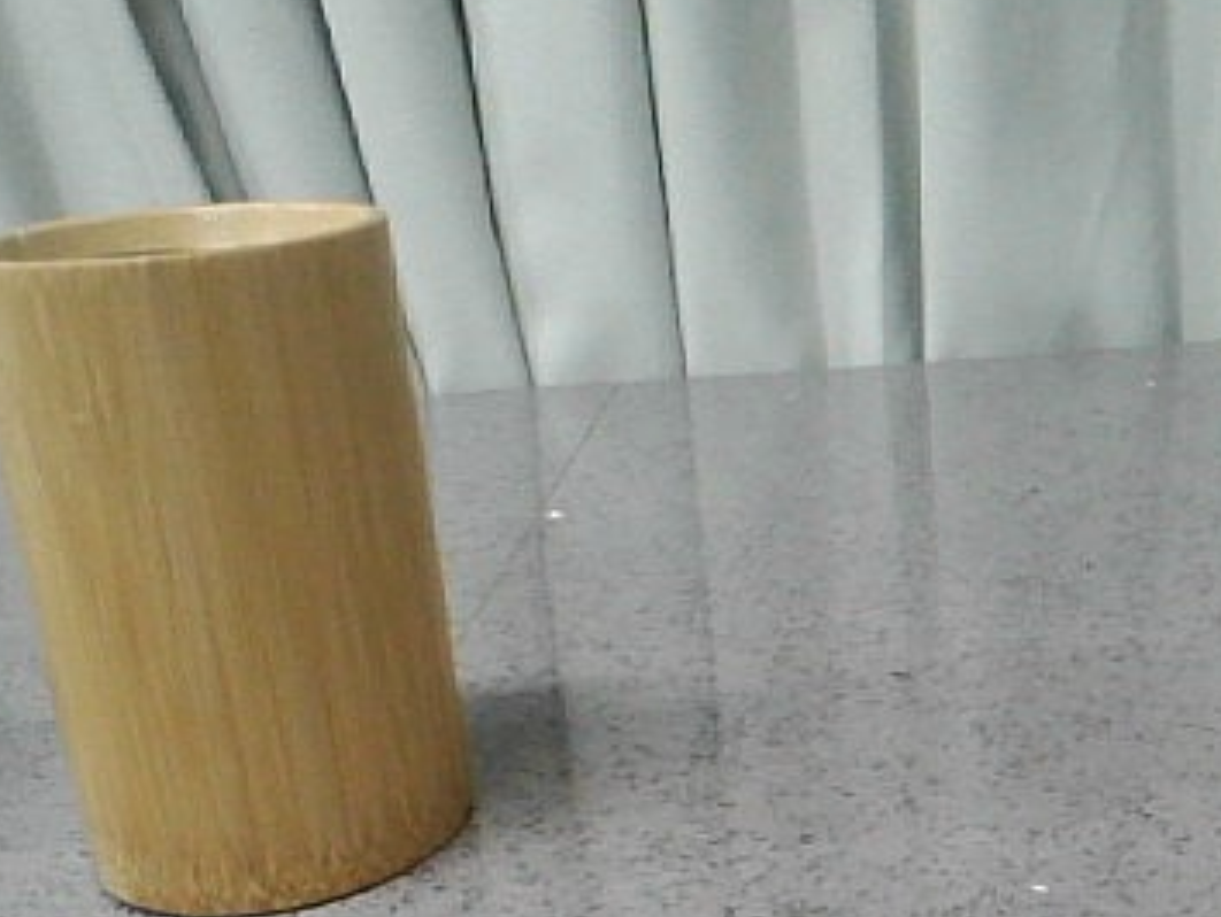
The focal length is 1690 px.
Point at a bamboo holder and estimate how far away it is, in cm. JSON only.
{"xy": [194, 380], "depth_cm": 30.3}
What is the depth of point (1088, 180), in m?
0.731
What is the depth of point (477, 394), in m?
0.773
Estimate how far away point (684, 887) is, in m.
0.341
